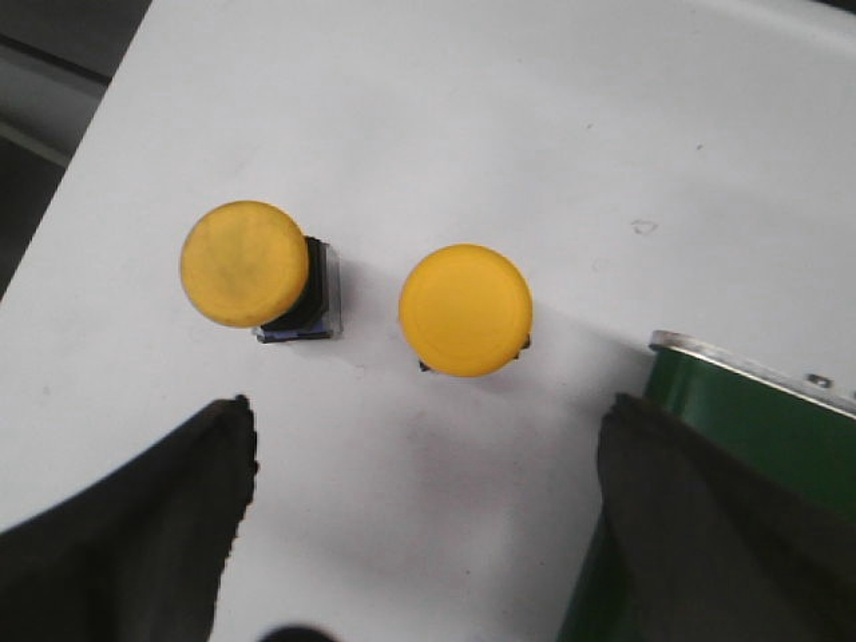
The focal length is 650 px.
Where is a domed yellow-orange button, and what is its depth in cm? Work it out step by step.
Location: (464, 304)
Edges: (399, 310), (531, 310)
Size in the image = 531 - 399 = 132 px
True size ≈ 3.8 cm
Distance = focal length * true size / size in the image = 650 * 3.8 / 132 = 18.7 cm
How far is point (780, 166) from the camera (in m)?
0.263
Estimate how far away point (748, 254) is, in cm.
25.8
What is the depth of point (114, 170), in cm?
27.9
